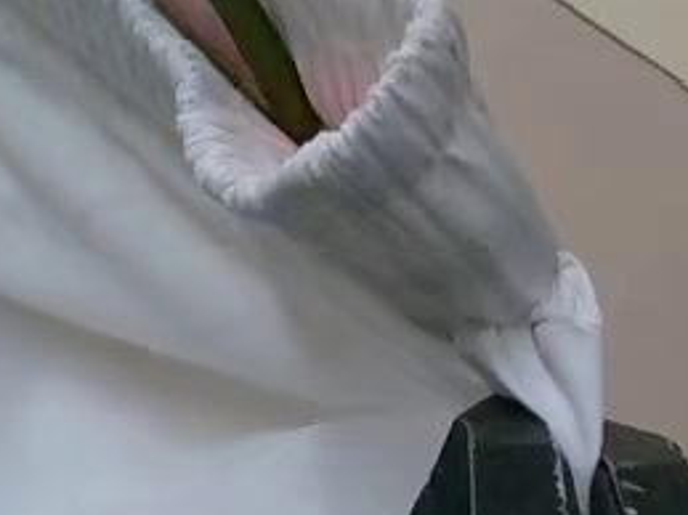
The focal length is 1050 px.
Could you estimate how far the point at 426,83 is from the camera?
0.244 feet

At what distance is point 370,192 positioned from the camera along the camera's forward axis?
0.078 m

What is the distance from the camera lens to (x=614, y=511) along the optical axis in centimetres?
6.9

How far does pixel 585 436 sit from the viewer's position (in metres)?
0.076

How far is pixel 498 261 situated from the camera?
8.2 centimetres

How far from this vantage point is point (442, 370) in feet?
0.319

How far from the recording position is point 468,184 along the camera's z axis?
0.079 metres
